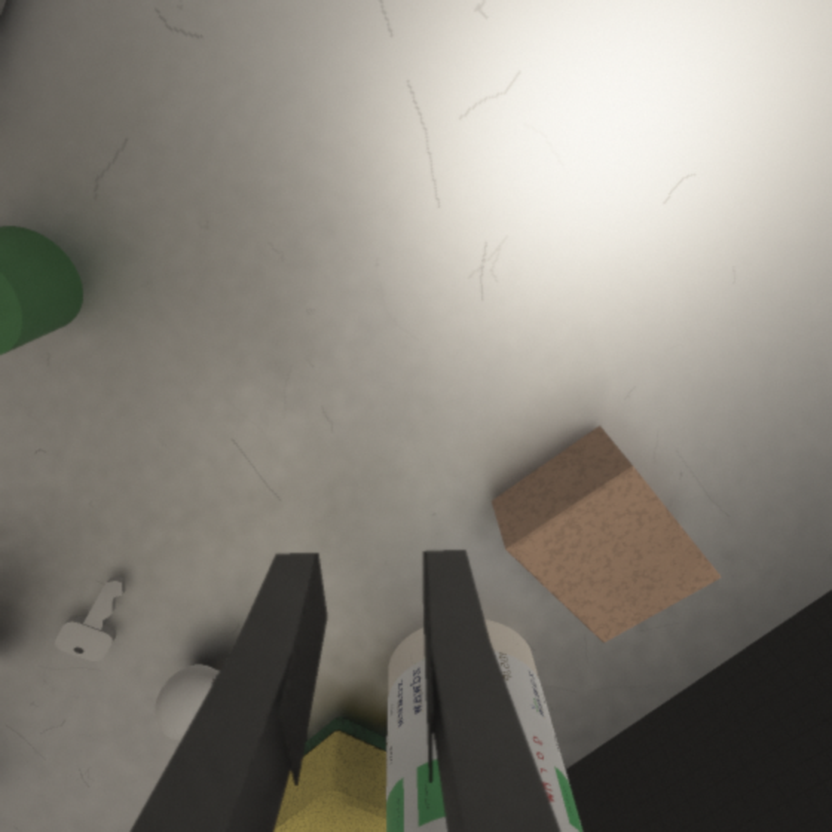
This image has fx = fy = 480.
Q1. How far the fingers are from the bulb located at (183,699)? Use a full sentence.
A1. Distance from the claw tips to the bulb located at (183,699) is estimated at 0.132 metres.

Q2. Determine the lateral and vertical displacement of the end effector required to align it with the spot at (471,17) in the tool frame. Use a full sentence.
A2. For the TCP to aim directly at the spot at (471,17), the required in-plane correction is 0.024 metres right and 0.120 metres up.

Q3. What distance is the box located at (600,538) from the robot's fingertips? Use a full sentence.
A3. The distance separating the box located at (600,538) from the fingertips is 0.078 metres.

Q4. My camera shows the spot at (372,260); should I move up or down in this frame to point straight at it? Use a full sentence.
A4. As shown by the wrist cam, the gripper reaches the spot at (372,260) in aim by moving up.

